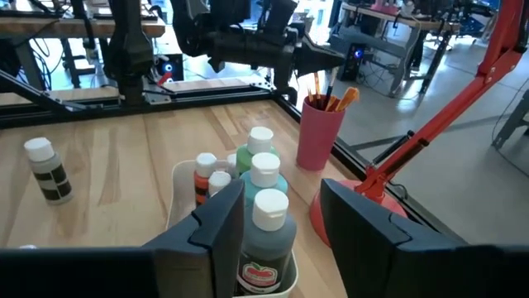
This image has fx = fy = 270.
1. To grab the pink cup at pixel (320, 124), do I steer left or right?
right
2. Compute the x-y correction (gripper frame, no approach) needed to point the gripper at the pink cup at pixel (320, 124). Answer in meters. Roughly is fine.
0.09 meters right / 0.07 meters down
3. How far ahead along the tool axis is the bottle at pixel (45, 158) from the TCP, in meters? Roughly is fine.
0.23 meters
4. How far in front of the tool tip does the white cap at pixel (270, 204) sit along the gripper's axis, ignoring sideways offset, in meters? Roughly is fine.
0.08 meters
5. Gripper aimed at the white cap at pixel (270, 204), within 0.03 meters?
no
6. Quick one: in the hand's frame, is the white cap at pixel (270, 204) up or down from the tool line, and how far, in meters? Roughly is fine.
0.06 meters down
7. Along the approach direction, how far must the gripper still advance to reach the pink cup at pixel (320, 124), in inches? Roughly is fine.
14 inches
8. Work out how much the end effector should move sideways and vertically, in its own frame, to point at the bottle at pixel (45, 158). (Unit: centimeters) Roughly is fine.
30 centimeters left / 8 centimeters down
